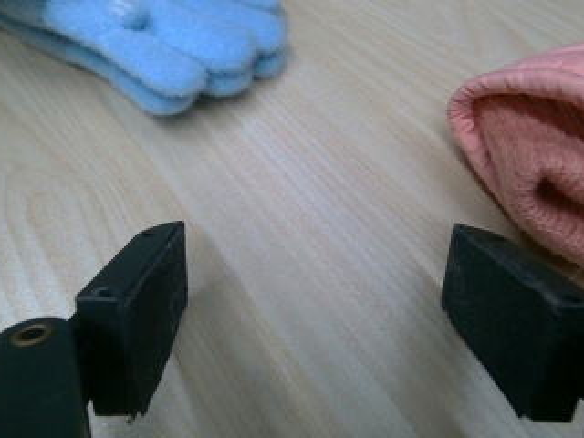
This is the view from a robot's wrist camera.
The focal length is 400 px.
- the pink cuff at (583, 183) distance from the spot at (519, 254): 2.3 centimetres
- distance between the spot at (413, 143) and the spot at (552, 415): 8.9 centimetres
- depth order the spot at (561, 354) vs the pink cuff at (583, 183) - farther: The pink cuff at (583, 183)
